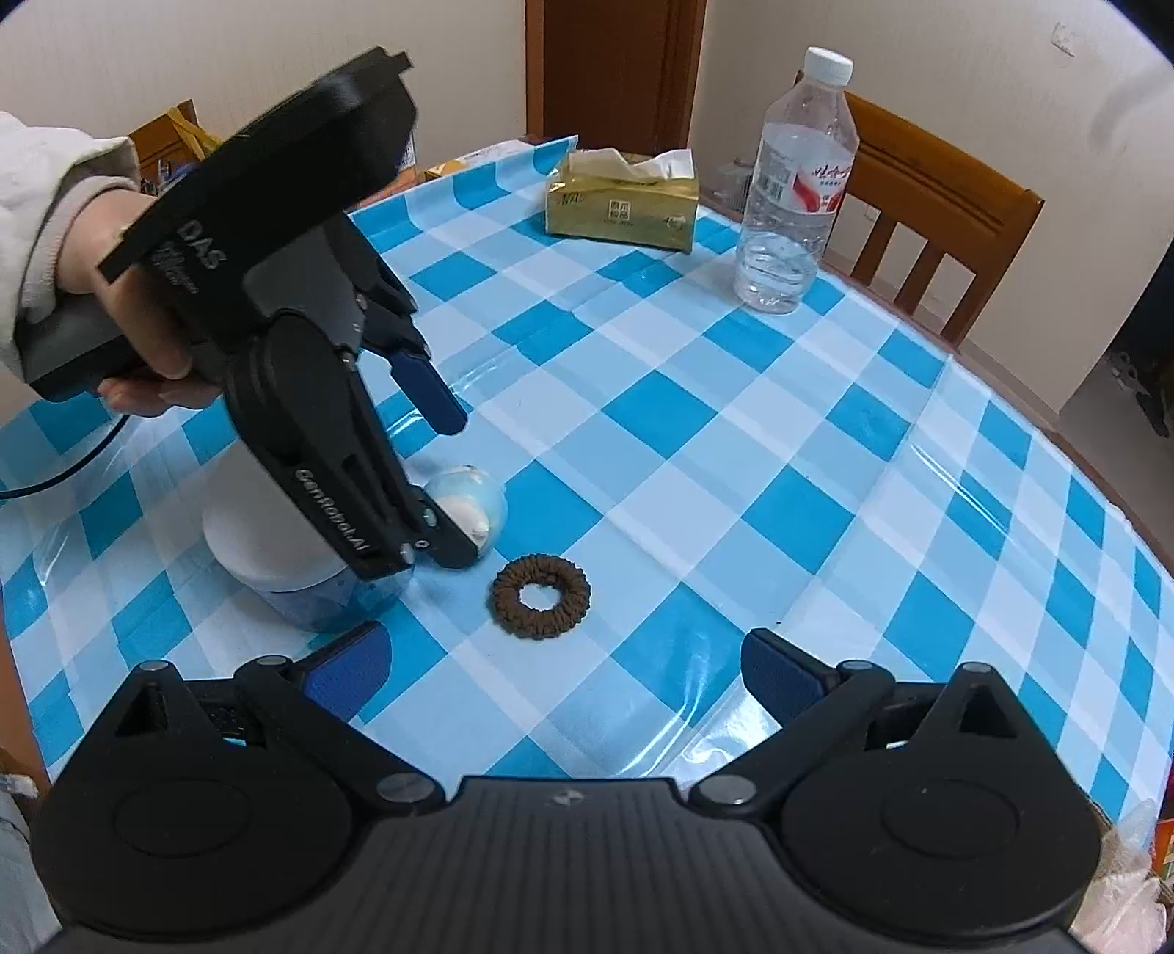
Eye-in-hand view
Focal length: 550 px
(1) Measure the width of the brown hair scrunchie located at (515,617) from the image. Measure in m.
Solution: 0.049 m
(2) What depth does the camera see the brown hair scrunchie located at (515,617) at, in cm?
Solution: 25.7 cm
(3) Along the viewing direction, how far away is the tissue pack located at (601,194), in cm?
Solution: 41.2 cm
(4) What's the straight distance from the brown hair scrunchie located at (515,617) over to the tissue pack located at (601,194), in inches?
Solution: 14.1 in
